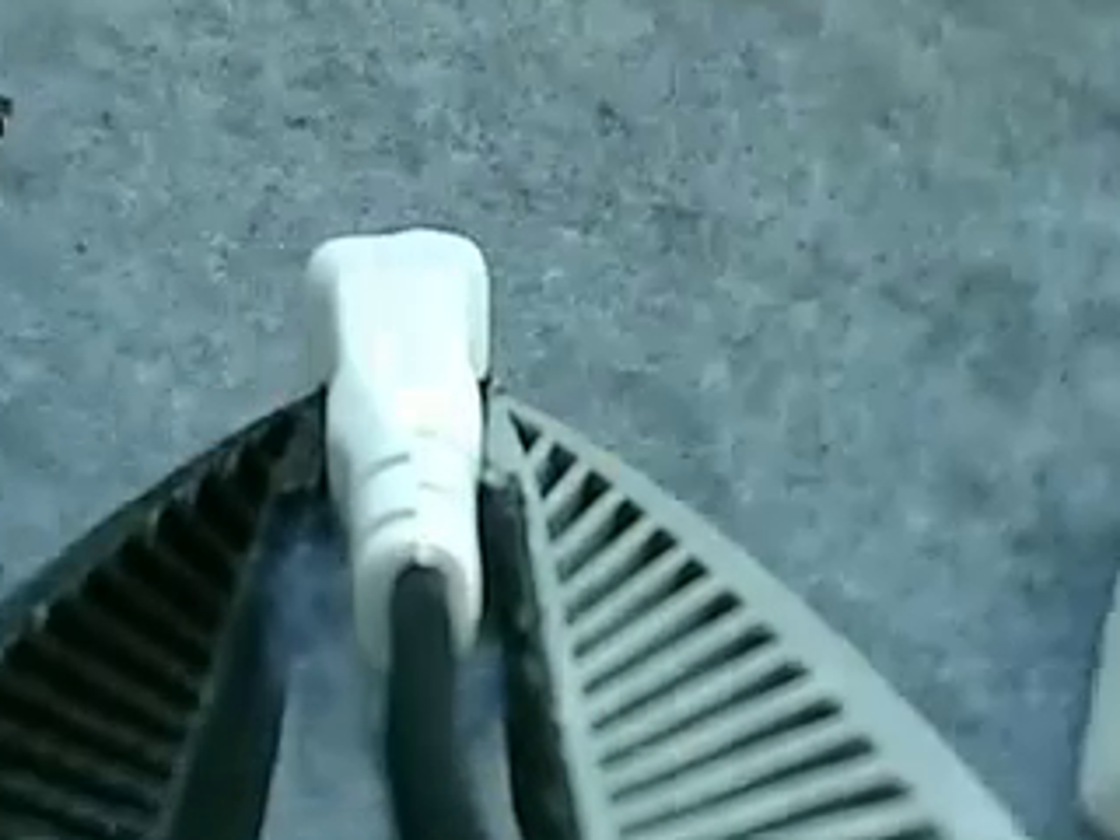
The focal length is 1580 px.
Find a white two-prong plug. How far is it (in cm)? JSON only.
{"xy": [400, 362], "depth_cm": 12.2}
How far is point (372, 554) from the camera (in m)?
0.110
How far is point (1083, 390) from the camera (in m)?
0.218
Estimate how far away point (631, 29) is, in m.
0.226
